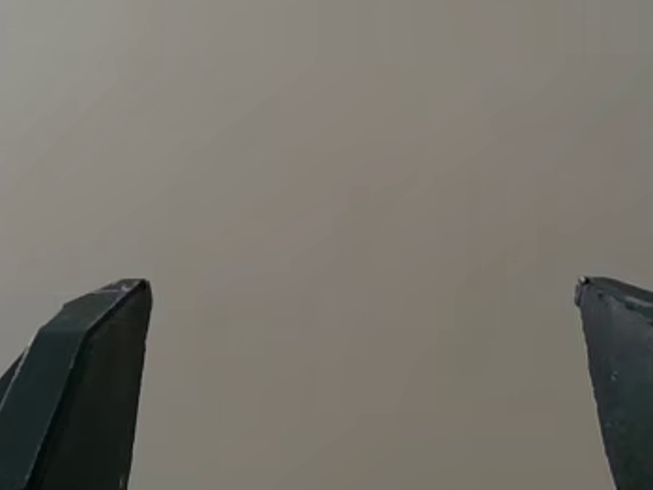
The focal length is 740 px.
how about the surface at column 468, row 403, is it farther than 400 millimetres from the camera
True or false?
false

Tell me how far into the scene the surface at column 629, row 320 sits, measured from the camera.
It's about 105 millimetres away.

Depth-wise, which is further back, the surface at column 285, row 386 or the surface at column 159, row 259?
the surface at column 159, row 259

